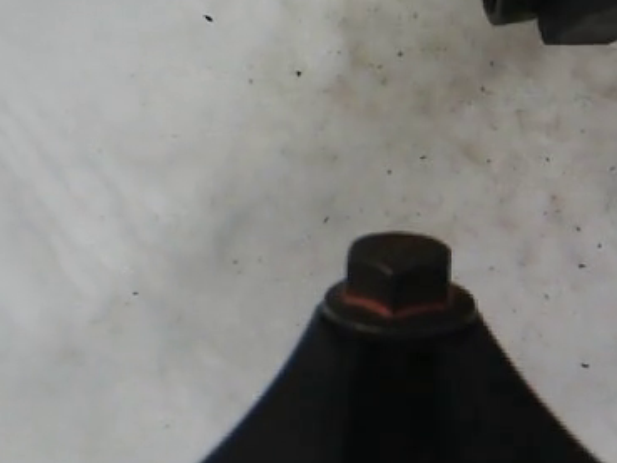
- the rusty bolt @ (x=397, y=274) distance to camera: 103 millimetres
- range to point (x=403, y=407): 105 millimetres
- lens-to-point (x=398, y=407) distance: 105 millimetres
